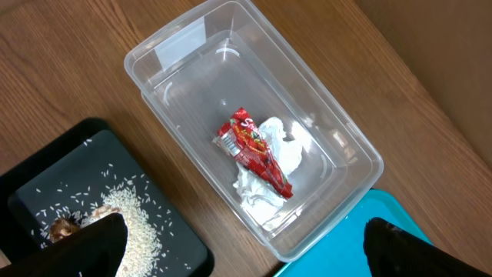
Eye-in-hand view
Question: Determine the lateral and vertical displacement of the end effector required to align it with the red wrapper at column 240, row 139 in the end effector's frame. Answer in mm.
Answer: Left 9 millimetres, then down 77 millimetres

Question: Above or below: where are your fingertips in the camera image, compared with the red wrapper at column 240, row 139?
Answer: Below

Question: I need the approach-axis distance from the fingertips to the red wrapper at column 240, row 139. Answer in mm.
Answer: Approximately 232 millimetres

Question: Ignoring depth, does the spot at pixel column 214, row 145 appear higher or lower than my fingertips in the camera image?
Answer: Higher

